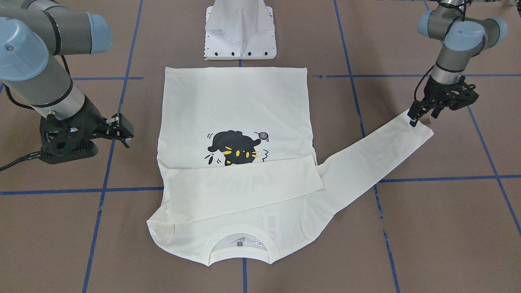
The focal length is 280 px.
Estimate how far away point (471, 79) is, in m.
1.048
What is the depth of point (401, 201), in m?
0.841
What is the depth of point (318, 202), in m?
0.811
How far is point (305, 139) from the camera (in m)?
0.902
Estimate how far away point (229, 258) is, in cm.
74.9
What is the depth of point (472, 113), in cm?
98.0
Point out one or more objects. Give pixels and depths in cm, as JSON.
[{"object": "cream long-sleeve cat shirt", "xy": [241, 172], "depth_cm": 84.1}]
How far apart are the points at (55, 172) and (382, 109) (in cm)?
105.0
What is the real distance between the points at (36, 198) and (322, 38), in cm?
108.5
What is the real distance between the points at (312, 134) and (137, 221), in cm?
58.5
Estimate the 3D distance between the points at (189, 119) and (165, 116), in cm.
8.0
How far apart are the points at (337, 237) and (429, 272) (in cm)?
25.5
